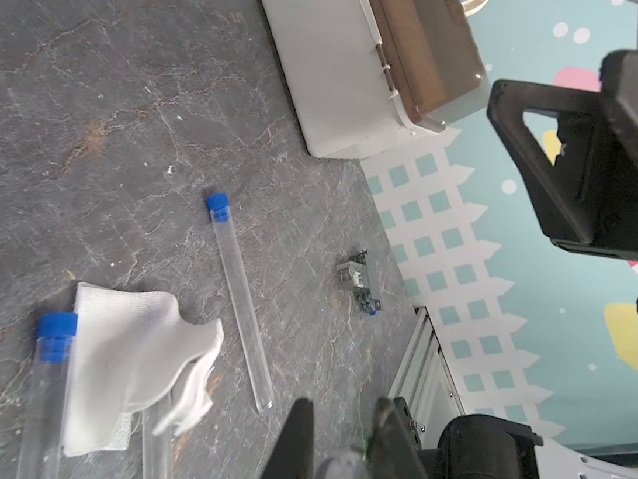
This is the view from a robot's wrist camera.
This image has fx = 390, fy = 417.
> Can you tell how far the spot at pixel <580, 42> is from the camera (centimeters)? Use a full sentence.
The distance from the camera to the spot at pixel <580, 42> is 48.3 cm.
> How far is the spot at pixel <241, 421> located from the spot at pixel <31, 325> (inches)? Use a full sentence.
From the spot at pixel <241, 421> to the spot at pixel <31, 325> it is 5.8 in.
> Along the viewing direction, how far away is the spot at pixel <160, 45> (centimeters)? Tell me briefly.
The depth of the spot at pixel <160, 45> is 31.2 cm.
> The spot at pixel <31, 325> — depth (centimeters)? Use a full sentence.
The z-distance from the camera to the spot at pixel <31, 325> is 19.9 cm.
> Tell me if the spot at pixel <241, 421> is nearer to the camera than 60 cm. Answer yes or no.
Yes.
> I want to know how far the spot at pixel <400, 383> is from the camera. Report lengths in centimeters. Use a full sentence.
The camera is separated from the spot at pixel <400, 383> by 52.3 cm.
